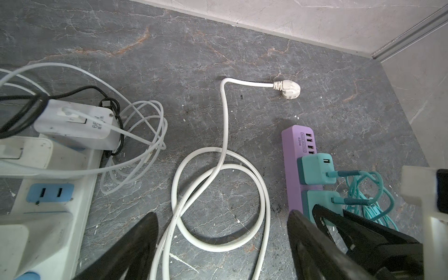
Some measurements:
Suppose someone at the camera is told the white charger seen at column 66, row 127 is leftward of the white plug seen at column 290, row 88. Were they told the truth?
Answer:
yes
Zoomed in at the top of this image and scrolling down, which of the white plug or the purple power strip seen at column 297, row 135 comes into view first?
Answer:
the white plug
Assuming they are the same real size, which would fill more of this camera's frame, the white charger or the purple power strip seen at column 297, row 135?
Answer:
the white charger
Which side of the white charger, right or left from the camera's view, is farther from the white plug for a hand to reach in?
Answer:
left
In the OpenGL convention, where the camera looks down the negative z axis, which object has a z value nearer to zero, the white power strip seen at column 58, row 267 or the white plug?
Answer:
the white power strip
